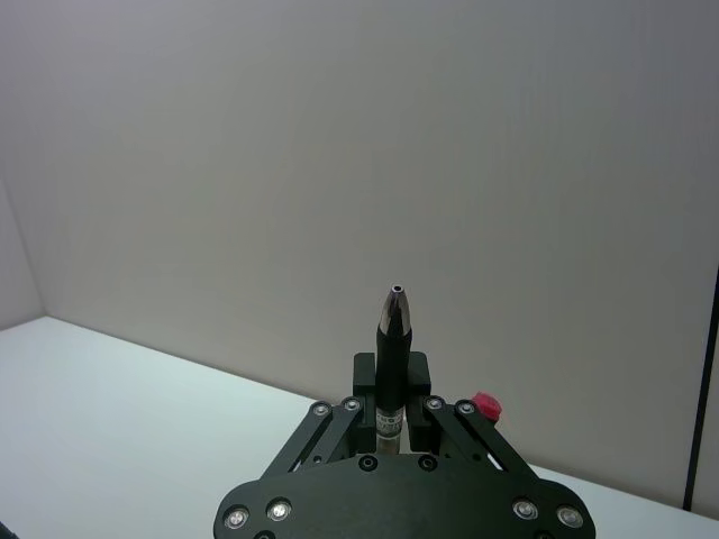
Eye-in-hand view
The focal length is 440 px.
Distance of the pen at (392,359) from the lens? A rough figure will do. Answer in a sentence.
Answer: By my estimate, the pen at (392,359) is 15 centimetres from the camera.
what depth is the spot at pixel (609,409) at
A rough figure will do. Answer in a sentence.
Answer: The distance from the camera to the spot at pixel (609,409) is 32 centimetres.
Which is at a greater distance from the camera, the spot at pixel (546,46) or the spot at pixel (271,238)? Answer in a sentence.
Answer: As for the spot at pixel (546,46) and the spot at pixel (271,238), the farther away is the spot at pixel (271,238).
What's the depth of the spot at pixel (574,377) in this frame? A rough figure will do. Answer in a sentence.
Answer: In this image, the depth of the spot at pixel (574,377) is roughly 33 centimetres.
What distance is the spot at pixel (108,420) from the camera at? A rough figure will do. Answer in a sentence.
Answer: The camera sees the spot at pixel (108,420) at a depth of 48 centimetres.
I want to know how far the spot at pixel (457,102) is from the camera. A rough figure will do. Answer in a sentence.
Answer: Along the camera's viewing axis, the spot at pixel (457,102) is 31 centimetres out.
